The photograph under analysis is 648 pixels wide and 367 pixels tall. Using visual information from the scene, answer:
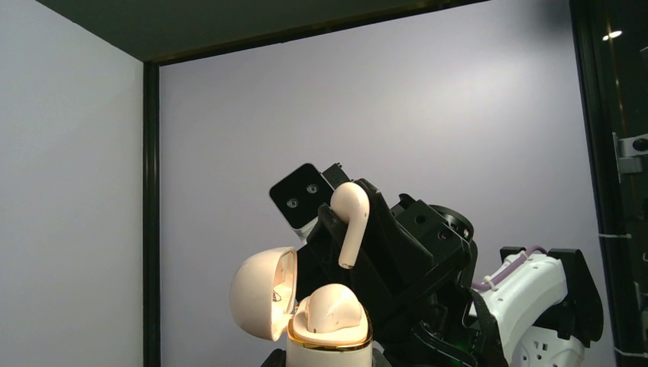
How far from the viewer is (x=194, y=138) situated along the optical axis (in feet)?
2.814

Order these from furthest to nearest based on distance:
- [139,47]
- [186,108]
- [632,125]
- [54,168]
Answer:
[139,47] → [186,108] → [54,168] → [632,125]

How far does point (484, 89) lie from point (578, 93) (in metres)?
0.172

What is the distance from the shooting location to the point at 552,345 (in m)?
0.402

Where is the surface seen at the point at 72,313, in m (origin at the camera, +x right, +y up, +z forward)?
(-0.505, -0.254, 0.654)

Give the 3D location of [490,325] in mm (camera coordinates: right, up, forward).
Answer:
(131, -112, 265)

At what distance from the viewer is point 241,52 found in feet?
2.785

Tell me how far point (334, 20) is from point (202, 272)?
5.119ft

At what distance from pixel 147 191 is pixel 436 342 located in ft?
2.724

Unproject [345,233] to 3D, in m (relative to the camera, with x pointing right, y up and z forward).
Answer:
(0.007, -0.018, 0.126)

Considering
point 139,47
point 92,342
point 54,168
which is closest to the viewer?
point 54,168

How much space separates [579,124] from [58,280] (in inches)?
41.47

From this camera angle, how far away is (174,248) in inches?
33.34

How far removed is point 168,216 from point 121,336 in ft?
0.961

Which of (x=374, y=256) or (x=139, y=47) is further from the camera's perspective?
(x=139, y=47)

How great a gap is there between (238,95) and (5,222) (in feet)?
1.693

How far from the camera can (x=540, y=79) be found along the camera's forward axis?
66.6 cm

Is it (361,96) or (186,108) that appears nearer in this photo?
(361,96)

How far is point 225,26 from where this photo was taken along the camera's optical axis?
1.816m

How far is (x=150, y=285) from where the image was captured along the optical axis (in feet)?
2.729

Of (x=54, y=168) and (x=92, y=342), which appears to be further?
(x=92, y=342)

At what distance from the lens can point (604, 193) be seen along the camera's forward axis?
1.974 ft

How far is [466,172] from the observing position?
690mm
